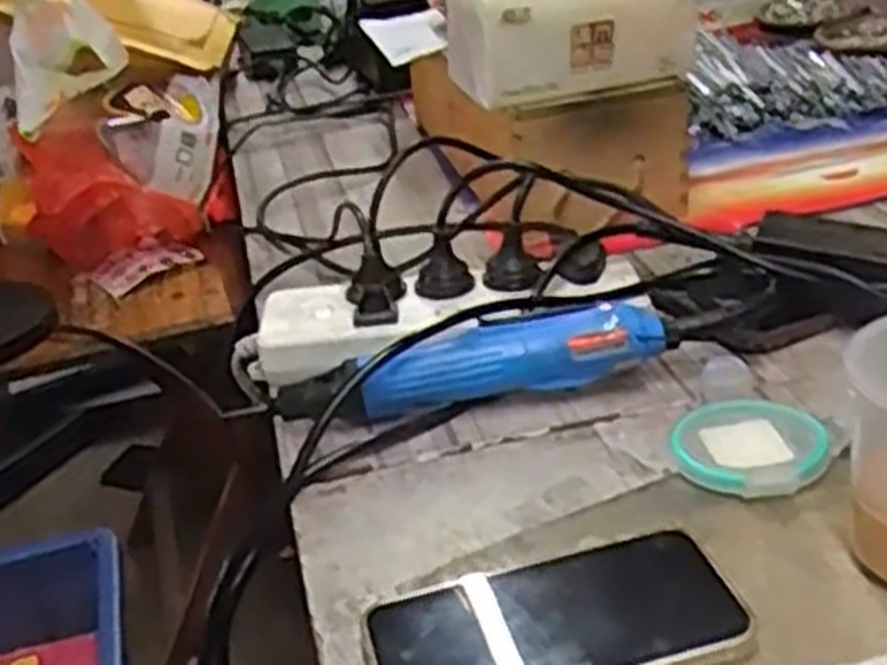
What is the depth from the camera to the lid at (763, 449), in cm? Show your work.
Edges: (669, 450), (838, 451)
Real size across the view ≈ 8.3 cm
Size in pixels = √((838 - 669)² + (451 - 450)²) = 169 px
Focal length ≈ 1120 px
Depth = focal length × real size / size in pixels = 1120 × 8.3 / 169 = 55.0 cm
